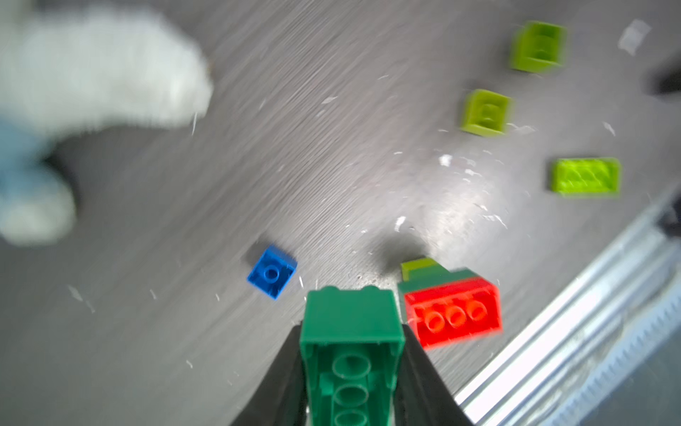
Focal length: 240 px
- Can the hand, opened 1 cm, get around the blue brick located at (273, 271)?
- no
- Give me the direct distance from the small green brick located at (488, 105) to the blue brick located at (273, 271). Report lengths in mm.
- 243 mm
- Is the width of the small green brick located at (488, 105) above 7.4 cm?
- no
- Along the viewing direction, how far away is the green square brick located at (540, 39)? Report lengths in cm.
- 22.1 cm
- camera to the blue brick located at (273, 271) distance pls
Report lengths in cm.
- 21.6 cm
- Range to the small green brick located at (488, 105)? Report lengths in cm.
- 22.0 cm
